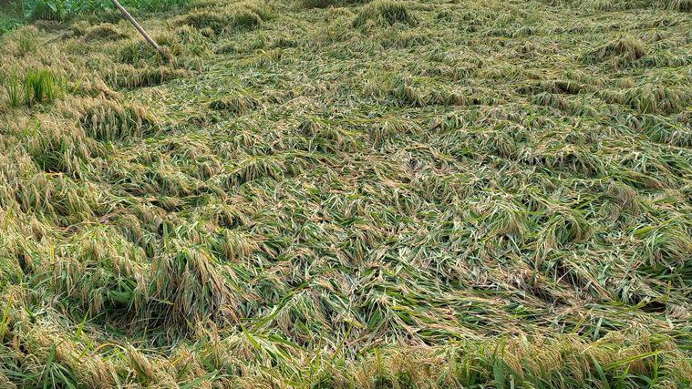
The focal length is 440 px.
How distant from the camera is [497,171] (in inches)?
142

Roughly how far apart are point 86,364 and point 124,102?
4142mm

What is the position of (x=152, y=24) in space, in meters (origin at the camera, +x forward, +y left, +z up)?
(11.39, 5.09, 4.50)

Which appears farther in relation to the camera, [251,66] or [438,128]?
[251,66]

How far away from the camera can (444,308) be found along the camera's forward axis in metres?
2.39

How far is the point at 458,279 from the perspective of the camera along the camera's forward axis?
8.53ft

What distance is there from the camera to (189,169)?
398cm

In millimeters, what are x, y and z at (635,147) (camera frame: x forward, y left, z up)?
(3717, -2464, 409)

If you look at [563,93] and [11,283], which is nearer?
[11,283]

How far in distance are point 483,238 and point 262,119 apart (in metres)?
3.05

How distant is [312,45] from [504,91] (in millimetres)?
4355

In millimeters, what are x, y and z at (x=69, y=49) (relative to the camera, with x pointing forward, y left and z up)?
(8754, 5561, 2928)

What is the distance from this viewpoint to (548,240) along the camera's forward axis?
271 cm

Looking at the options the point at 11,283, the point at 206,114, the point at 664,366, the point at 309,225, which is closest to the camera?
the point at 664,366

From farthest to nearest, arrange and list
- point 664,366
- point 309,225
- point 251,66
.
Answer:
point 251,66
point 309,225
point 664,366

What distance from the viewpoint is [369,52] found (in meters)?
7.60

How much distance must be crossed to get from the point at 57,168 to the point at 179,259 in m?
2.36

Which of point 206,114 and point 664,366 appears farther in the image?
point 206,114

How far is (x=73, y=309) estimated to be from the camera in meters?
2.42

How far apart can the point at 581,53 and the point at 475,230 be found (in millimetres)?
4601

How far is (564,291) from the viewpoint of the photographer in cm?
240

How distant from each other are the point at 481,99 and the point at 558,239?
2.67m

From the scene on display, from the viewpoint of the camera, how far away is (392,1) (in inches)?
379
